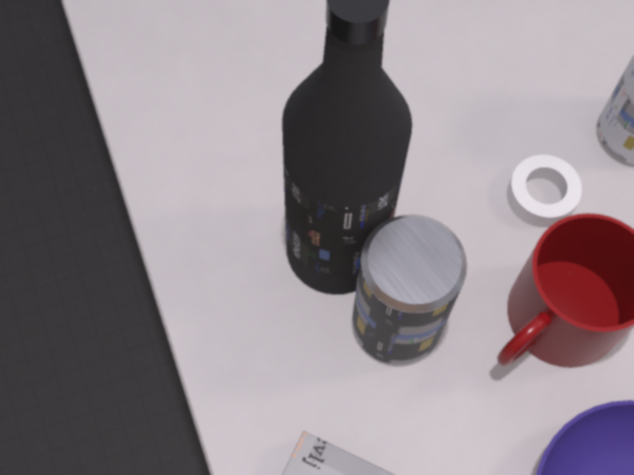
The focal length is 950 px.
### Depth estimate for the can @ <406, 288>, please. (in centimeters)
Around 57.9 cm.

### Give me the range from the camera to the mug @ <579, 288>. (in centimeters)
Around 70.7 cm.

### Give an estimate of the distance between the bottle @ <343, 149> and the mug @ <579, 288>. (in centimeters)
Around 27.3 cm.

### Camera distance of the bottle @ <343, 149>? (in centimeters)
Around 52.2 cm.

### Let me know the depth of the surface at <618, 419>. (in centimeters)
Around 64.9 cm.

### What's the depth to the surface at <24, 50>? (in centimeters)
Around 170.0 cm.

